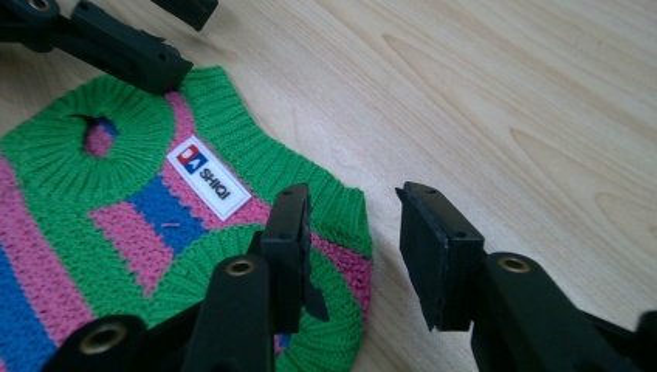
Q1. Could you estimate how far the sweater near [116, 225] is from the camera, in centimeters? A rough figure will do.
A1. 12 centimeters.

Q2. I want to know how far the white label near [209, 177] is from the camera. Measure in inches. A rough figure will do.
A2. 5 inches.

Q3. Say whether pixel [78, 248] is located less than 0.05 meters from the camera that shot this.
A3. Nope.

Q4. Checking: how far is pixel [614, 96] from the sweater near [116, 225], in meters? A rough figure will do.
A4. 0.21 meters.

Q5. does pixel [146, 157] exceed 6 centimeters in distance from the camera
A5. Yep.

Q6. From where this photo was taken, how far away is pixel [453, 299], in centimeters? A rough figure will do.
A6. 7 centimeters.

